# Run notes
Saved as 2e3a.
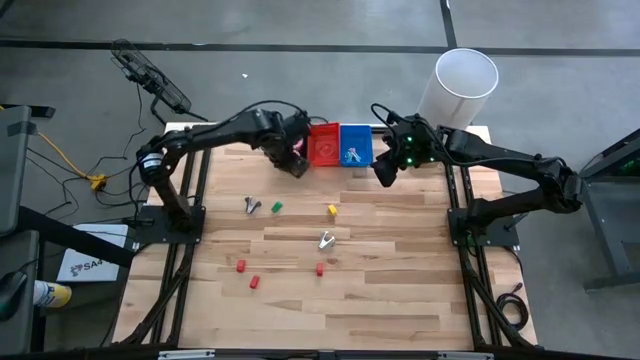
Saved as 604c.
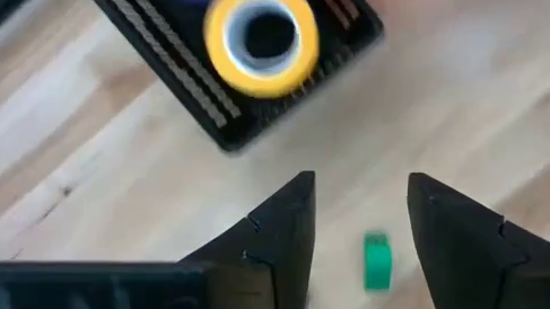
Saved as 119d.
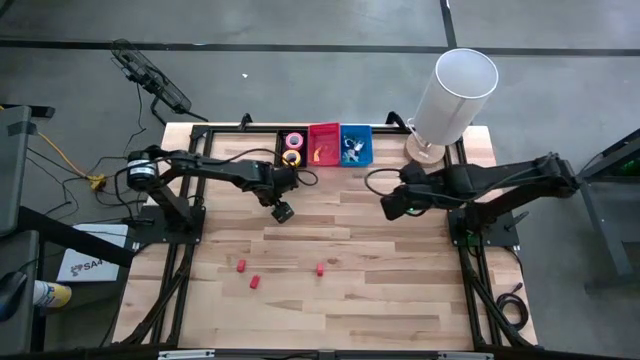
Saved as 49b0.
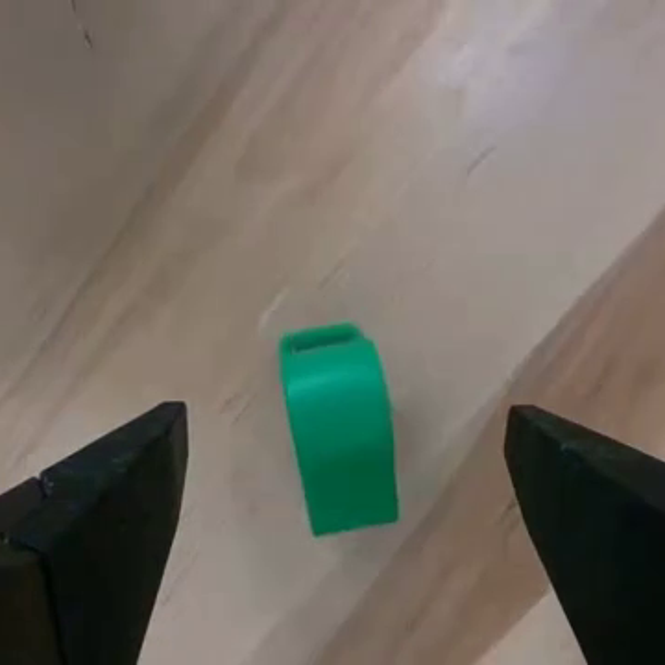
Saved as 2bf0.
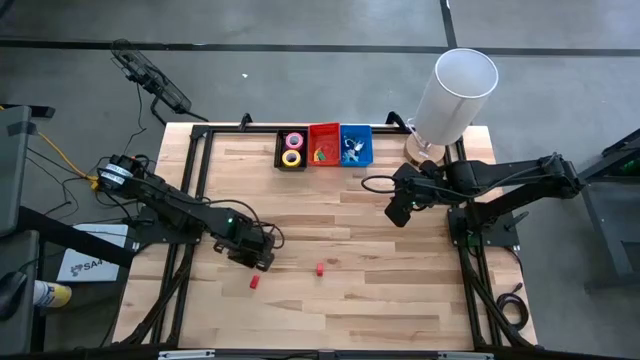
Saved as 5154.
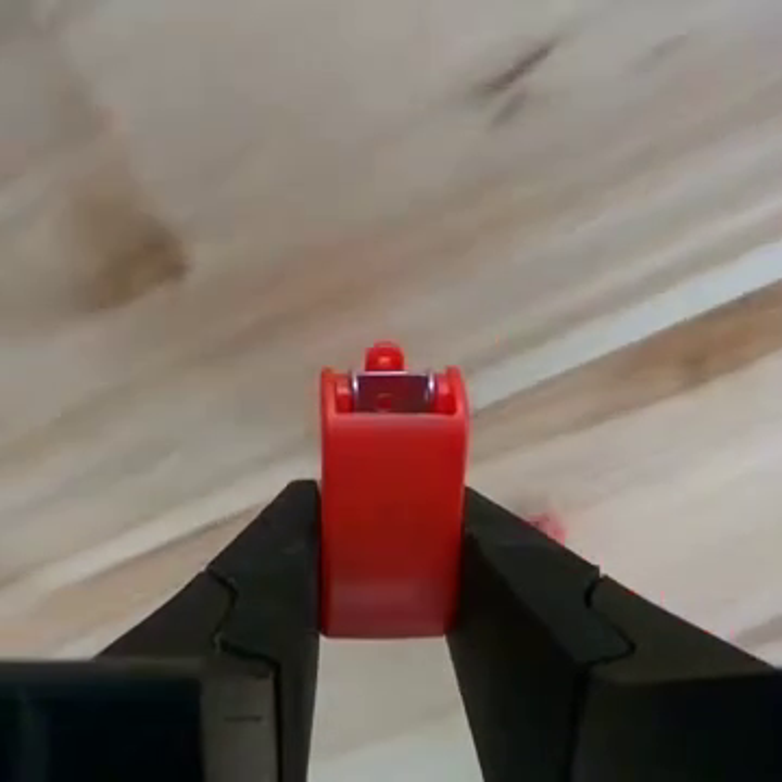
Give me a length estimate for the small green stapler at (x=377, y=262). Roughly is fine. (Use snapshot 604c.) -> Roughly 4 cm.
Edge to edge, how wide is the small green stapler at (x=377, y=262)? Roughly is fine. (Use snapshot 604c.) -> Close to 2 cm.
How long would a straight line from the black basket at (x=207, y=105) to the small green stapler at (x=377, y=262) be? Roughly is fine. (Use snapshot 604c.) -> Close to 15 cm.
